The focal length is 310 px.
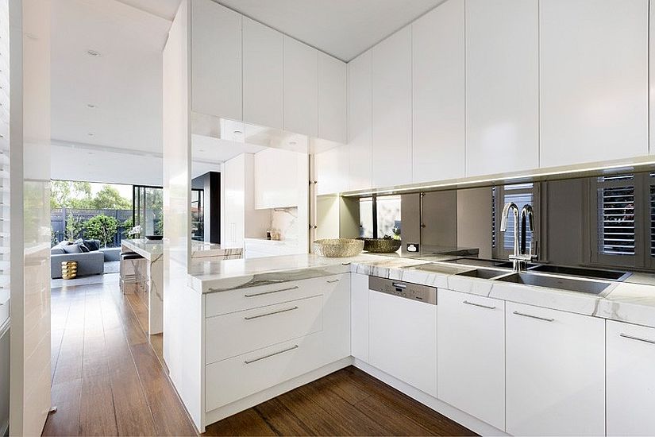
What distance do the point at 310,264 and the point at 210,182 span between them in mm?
6072

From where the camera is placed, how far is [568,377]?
1323mm

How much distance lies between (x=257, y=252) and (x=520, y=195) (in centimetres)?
393

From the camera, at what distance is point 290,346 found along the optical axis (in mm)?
2037

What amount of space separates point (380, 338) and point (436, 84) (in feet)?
5.91

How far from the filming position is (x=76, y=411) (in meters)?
1.88

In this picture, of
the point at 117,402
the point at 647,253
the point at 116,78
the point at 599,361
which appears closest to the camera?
the point at 599,361

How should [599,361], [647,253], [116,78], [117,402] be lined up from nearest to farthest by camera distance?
[599,361] → [647,253] → [117,402] → [116,78]

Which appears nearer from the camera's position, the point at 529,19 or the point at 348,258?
the point at 529,19

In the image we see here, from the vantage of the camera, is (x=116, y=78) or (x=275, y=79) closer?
(x=275, y=79)

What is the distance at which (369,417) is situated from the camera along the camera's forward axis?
182 centimetres

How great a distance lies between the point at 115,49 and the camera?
8.40ft

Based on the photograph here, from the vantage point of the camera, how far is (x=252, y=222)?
579 centimetres

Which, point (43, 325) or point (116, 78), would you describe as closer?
point (43, 325)

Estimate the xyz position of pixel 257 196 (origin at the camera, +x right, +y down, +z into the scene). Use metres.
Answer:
(-1.30, -0.41, 5.71)

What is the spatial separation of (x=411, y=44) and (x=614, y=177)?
1552mm

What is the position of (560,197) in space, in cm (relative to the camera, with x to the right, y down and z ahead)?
(141, -13, 186)

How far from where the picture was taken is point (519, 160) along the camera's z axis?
5.75 feet

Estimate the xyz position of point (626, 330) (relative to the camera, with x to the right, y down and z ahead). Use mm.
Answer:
(1147, 431, 1181)

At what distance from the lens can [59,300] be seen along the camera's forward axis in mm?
4535

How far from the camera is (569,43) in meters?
1.57

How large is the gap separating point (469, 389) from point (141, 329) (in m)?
3.32

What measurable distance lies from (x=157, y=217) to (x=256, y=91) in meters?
8.82
